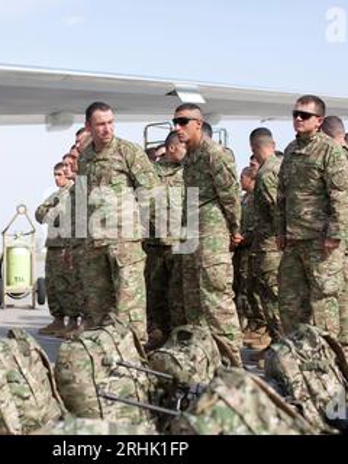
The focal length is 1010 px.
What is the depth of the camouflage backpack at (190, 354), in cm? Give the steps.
Edges: (148, 355), (221, 355)
Real size ≈ 31.9 cm
Size in the image = 221 - 148 = 73 px
Distance from the camera = focal length * real size / size in the image = 1010 * 31.9 / 73 = 441.4 cm
